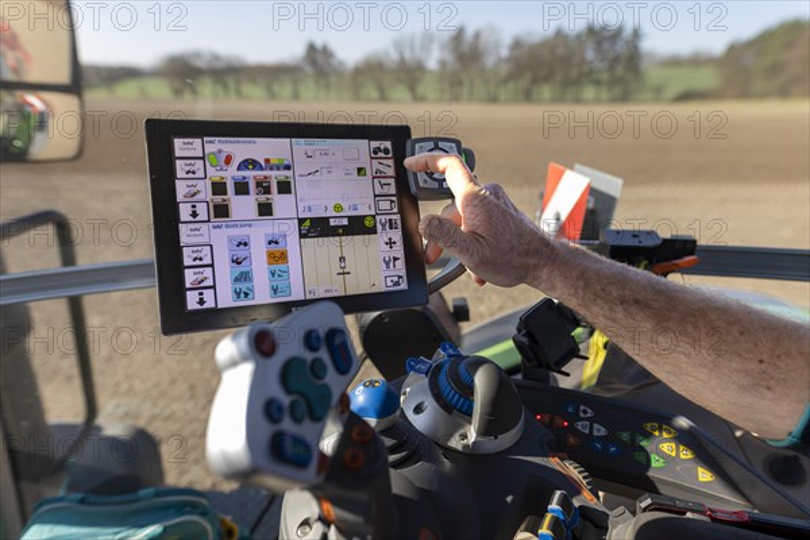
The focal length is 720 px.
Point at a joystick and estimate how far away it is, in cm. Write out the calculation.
Location: (280, 397)
Edge pixels: (243, 479), (324, 301)
Size in the image = sqrt((324 - 243)^2 + (479 - 301)^2) = 196 px
True size: about 13.4 cm
Distance from the camera = focal length * true size / size in the image = 720 * 13.4 / 196 = 49.2 cm
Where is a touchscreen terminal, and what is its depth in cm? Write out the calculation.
Location: (281, 220)
Edge pixels: (154, 218), (416, 223)
Size in the image = sqrt((416 - 154)^2 + (223 - 218)^2) = 262 px
True size: about 27.7 cm
Distance from the camera = focal length * true size / size in the image = 720 * 27.7 / 262 = 76.1 cm
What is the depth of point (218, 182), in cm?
73.8
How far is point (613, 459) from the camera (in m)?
0.84
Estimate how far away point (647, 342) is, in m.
0.79
